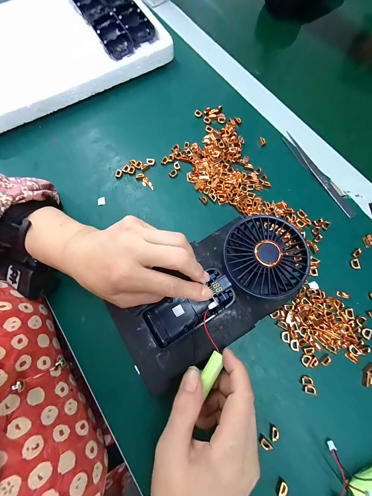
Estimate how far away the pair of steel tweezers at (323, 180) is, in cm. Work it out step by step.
Edges: (283, 136), (353, 216)
Real size parallel to the image plane ~ 14.6 cm
Size in pixels = sqrt((353 - 283)**2 + (216 - 136)**2) = 106 px
Focal length ~ 210 px
Depth = focal length * real size / size in pixels = 210 * 14.6 / 106 = 28.9 cm
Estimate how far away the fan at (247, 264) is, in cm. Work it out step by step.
Edges: (160, 347), (287, 222)
Real size parallel to the image plane ~ 19.4 cm
Size in pixels = sqrt((287 - 160)**2 + (347 - 222)**2) = 178 px
Depth = focal length * real size / size in pixels = 210 * 19.4 / 178 = 22.9 cm
